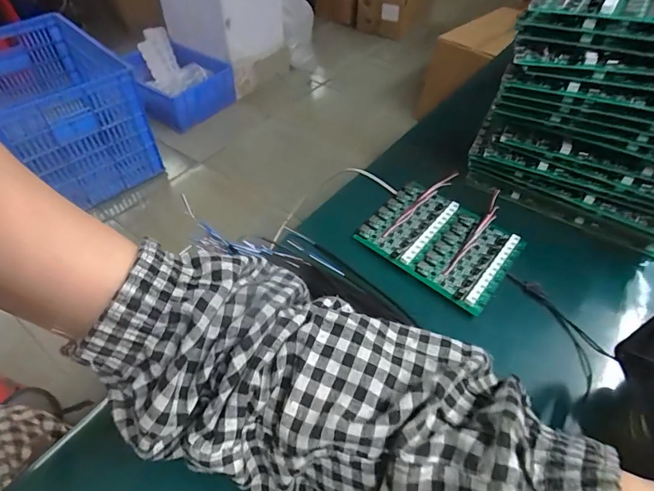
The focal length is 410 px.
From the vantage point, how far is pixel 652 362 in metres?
0.268

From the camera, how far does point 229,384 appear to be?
0.192 m

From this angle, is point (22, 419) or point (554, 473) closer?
point (554, 473)

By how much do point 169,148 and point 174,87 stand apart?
0.249 meters

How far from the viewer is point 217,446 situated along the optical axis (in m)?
0.194

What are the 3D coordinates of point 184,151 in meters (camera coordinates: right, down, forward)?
(-0.581, -0.380, 1.617)

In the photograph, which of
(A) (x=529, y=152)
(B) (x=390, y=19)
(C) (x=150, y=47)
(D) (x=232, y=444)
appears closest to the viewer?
(D) (x=232, y=444)

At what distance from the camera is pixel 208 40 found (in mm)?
1687

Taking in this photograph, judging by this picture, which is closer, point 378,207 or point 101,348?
point 101,348

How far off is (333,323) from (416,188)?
9.91 inches

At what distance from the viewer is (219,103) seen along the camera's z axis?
1727 mm

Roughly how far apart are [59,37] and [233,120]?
2.316 feet

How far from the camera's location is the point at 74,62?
1.555m

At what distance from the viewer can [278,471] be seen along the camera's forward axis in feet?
0.656

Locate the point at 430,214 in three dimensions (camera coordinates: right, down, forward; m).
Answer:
(0.101, -0.030, 0.407)

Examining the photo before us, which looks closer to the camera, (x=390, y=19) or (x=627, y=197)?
(x=627, y=197)

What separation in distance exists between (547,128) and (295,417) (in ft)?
1.042

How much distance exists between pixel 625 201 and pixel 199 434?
387 millimetres

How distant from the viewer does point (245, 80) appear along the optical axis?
1734 millimetres

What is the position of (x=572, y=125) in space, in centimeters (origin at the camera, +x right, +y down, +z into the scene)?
(19.9, -9.8, 34.5)

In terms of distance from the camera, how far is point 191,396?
0.641 ft

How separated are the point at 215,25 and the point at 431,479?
72.17 inches

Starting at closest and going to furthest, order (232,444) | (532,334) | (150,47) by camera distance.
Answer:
1. (232,444)
2. (532,334)
3. (150,47)
